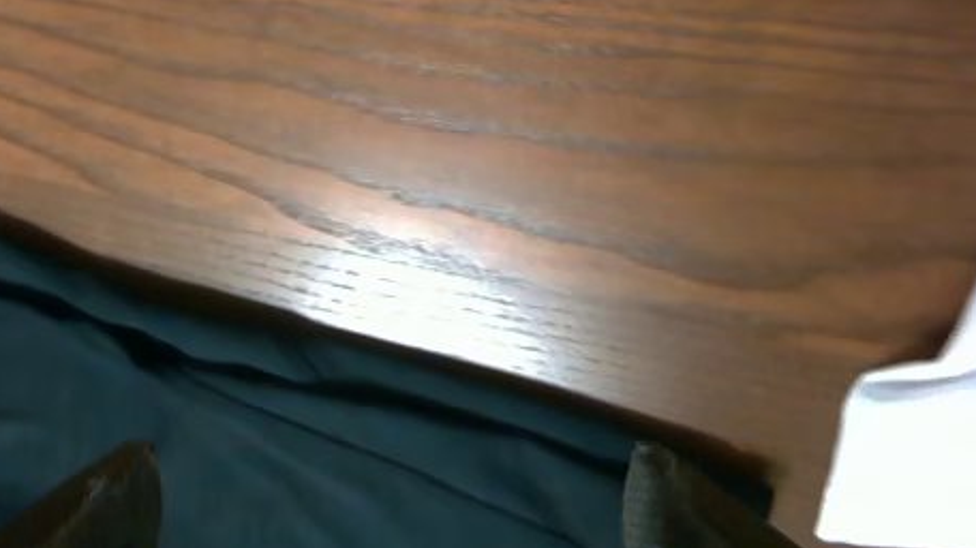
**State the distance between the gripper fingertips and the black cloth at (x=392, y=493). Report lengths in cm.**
18.0

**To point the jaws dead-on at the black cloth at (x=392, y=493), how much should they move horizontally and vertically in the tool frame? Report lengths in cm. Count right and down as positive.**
[-0.1, 12.6]

